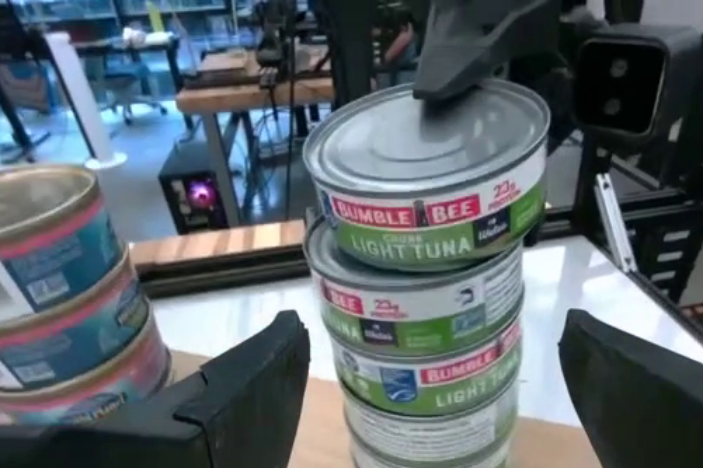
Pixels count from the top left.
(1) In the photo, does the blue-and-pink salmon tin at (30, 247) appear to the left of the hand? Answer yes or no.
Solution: Yes.
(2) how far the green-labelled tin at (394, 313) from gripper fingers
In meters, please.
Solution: From the end effector fingertips to the green-labelled tin at (394, 313) it is 0.043 m.
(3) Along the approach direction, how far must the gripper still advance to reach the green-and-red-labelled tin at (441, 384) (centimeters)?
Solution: The green-and-red-labelled tin at (441, 384) lies ahead of the gripper tips, along the gripper axis, by 4.5 cm.
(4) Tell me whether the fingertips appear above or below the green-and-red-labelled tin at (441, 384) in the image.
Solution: The fingertips appear above the green-and-red-labelled tin at (441, 384) in the image.
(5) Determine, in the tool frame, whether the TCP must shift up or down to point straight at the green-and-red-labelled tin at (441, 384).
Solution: In the gripper's own frame, pointing straight at the green-and-red-labelled tin at (441, 384) requires the gripper to move down.
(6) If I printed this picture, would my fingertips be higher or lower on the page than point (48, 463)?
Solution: The fingertips are higher in the picture.
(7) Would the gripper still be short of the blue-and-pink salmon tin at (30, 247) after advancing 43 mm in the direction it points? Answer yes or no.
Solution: Yes.
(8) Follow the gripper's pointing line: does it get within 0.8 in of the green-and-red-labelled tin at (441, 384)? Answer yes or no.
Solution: No.
